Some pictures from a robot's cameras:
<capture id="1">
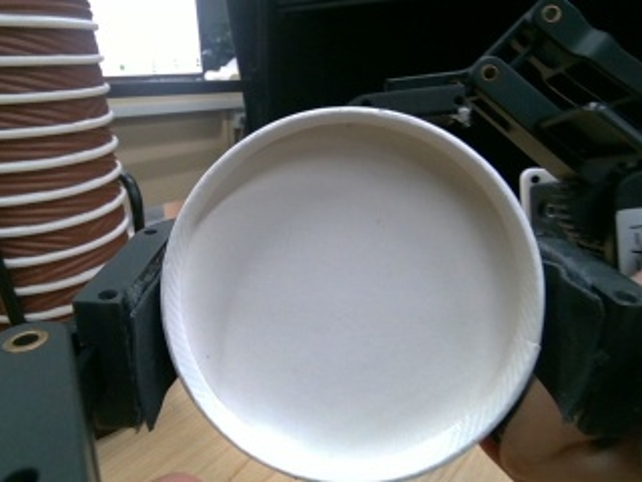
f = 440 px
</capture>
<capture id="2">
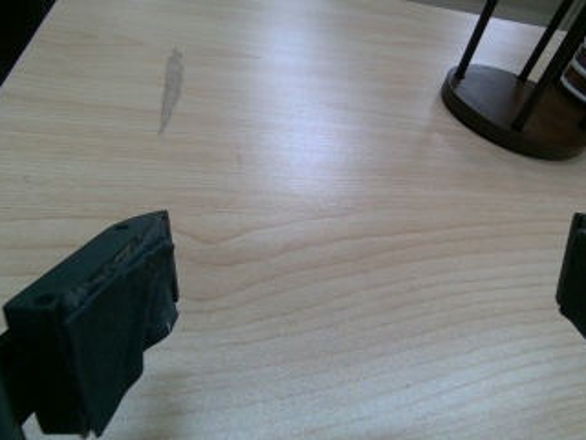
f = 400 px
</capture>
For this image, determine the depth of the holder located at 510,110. 255 millimetres
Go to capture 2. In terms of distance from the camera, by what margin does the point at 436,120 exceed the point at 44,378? 193 millimetres
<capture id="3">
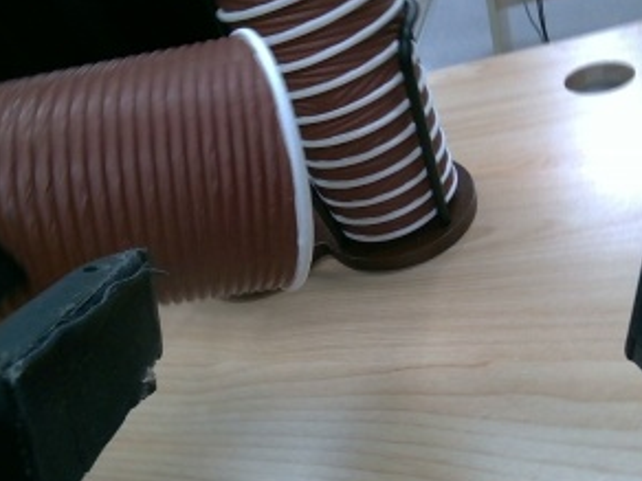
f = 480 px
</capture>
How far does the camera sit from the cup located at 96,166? 120 millimetres
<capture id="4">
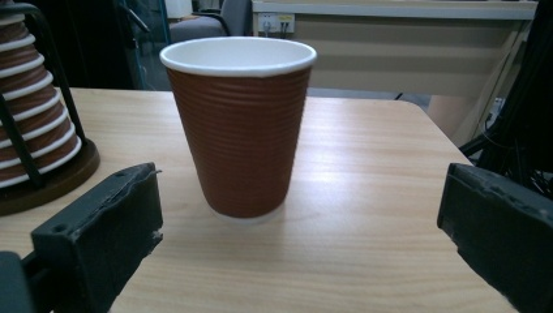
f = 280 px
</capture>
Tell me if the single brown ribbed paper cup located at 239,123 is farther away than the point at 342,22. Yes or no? no
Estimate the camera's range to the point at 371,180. 243 millimetres
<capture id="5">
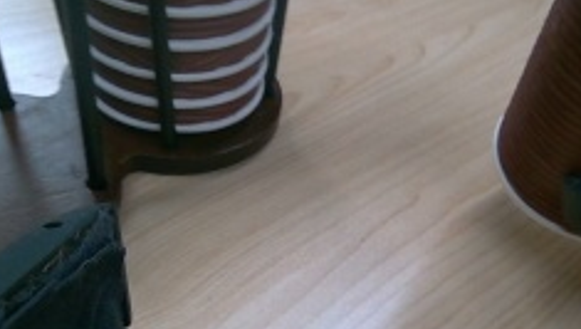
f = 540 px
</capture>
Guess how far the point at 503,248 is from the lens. 247 millimetres
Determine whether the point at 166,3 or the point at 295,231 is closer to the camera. the point at 166,3
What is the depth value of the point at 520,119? 204 millimetres
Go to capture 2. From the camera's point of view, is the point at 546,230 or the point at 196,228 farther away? the point at 546,230
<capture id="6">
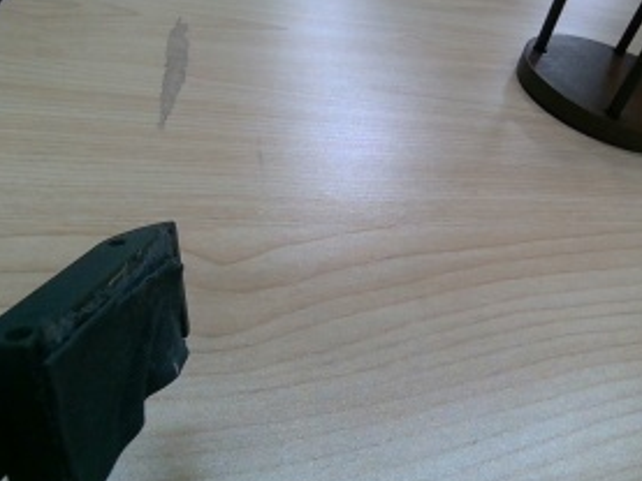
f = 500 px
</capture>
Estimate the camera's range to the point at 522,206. 192 millimetres
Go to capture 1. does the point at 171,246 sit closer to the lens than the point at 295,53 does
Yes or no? yes
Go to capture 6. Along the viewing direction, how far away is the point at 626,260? 179 millimetres
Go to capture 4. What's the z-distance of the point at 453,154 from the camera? 282 millimetres
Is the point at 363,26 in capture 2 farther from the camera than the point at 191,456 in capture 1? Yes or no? yes
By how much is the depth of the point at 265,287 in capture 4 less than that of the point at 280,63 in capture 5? 177 millimetres
